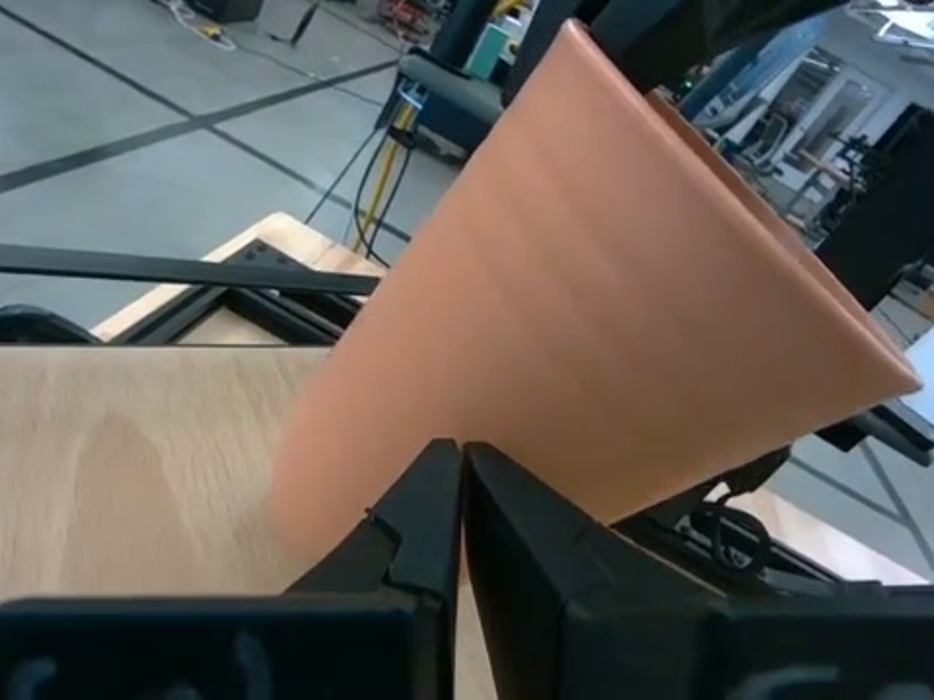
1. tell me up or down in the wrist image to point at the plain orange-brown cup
Up.
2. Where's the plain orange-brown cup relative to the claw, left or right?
Right.
